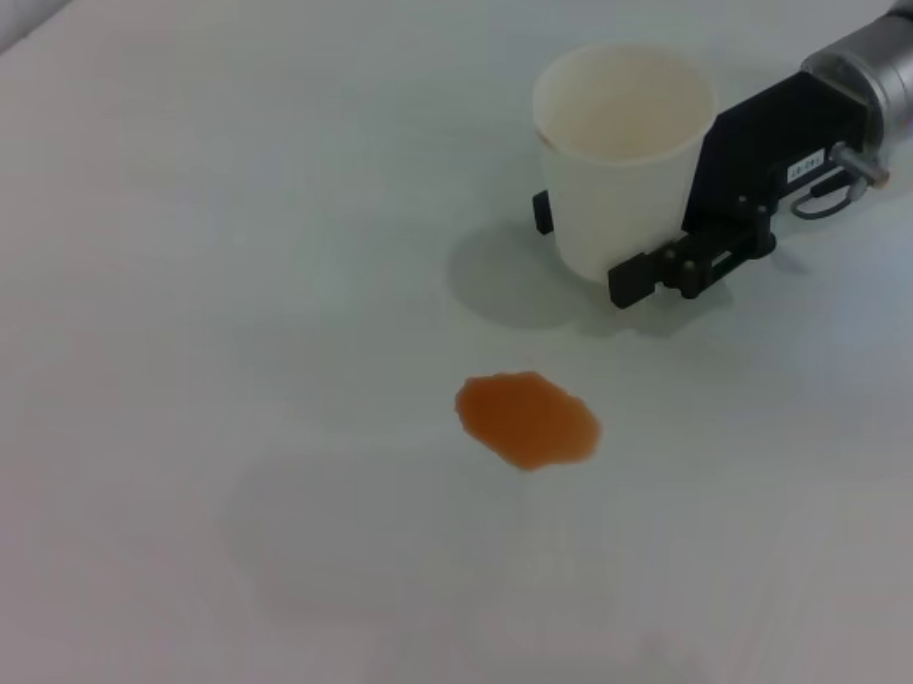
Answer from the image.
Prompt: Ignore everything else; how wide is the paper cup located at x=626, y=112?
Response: Roughly 0.063 m

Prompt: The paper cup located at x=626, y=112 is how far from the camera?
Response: Roughly 0.425 m

